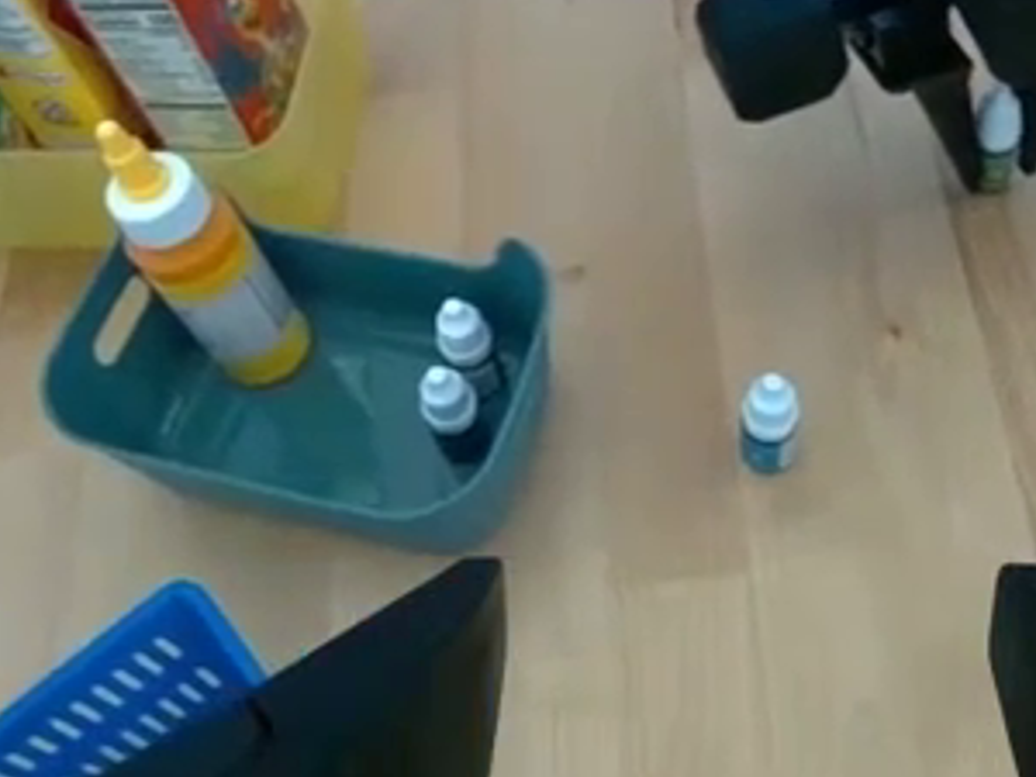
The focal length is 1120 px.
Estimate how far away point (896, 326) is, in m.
0.409
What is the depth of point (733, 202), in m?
0.440
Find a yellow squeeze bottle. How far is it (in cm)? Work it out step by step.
Location: (191, 243)
Edge pixels: (152, 286), (236, 214)
Apparent span = √((236 - 152)² + (286 - 214)²) = 111 px
True span ≈ 3.5 cm
Distance = focal length × true span / apparent span = 1120 × 3.5 / 111 = 35.3 cm
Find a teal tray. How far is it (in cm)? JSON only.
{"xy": [305, 450], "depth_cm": 40.0}
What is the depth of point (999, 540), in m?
0.368
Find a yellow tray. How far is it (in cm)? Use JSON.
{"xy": [15, 198], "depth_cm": 41.9}
